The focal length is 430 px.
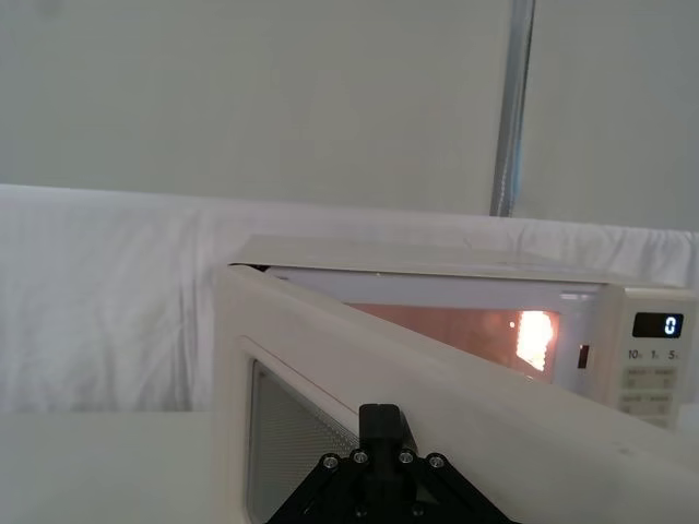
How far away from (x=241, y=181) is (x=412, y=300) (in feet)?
2.163

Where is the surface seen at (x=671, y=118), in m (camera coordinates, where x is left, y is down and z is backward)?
(-0.747, -0.340, -1.005)

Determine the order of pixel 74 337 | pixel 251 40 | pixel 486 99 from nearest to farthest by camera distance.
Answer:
pixel 74 337 < pixel 251 40 < pixel 486 99

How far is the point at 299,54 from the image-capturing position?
2.890ft

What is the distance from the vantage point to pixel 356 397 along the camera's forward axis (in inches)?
7.52

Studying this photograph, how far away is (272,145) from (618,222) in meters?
0.830

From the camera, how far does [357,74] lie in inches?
35.79

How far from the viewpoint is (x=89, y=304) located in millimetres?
641

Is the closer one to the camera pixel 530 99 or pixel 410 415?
pixel 410 415

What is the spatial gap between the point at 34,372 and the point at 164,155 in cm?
46.2

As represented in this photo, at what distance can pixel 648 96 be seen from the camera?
0.989 metres

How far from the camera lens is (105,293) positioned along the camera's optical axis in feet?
2.110

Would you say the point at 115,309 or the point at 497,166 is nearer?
the point at 115,309

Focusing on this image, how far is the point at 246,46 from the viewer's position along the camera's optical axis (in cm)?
86.1

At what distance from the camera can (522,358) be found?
0.378m

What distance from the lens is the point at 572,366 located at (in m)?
0.384

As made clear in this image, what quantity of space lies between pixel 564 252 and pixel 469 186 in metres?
0.290

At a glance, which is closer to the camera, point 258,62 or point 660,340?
point 660,340

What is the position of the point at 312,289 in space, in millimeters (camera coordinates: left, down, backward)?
(31, 21, -338)

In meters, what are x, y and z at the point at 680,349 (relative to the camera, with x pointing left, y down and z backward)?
(-0.308, 0.082, -0.403)

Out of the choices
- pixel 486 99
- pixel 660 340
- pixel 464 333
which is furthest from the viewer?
pixel 486 99

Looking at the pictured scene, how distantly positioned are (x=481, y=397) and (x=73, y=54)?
38.54 inches

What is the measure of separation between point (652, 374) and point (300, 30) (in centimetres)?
83.9
